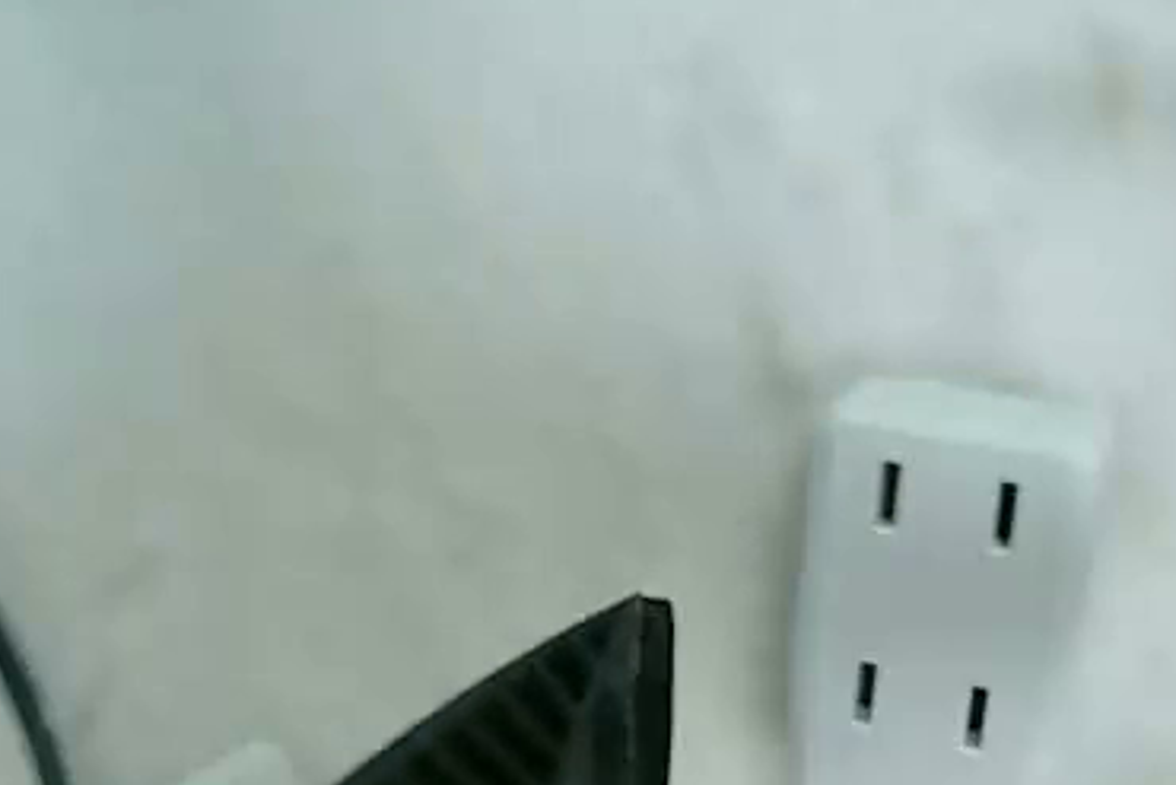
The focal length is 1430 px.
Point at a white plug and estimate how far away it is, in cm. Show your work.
Position in the image: (951, 500)
Opposite edges: (796, 618), (1069, 660)
Apparent span = √((1069 − 796)² + (660 − 618)²) = 276 px
Physical span ≈ 3.2 cm
Distance = focal length × physical span / apparent span = 1430 × 3.2 / 276 = 16.6 cm
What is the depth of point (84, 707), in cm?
20.3
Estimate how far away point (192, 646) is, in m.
0.195
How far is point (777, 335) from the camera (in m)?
0.165
